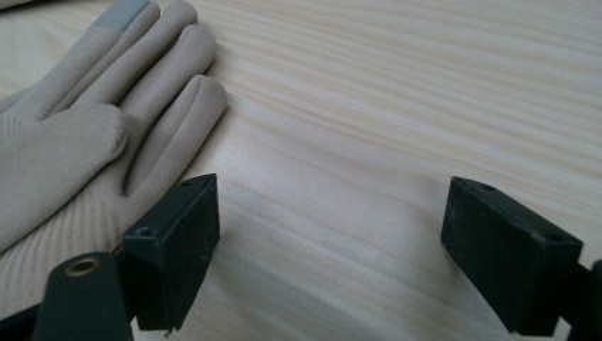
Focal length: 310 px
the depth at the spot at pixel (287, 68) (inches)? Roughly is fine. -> 6 inches.
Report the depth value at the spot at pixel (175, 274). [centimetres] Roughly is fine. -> 7 centimetres.
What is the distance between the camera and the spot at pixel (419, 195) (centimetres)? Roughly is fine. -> 11 centimetres.
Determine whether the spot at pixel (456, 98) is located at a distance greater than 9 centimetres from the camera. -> Yes.
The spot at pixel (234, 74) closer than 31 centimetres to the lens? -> Yes.
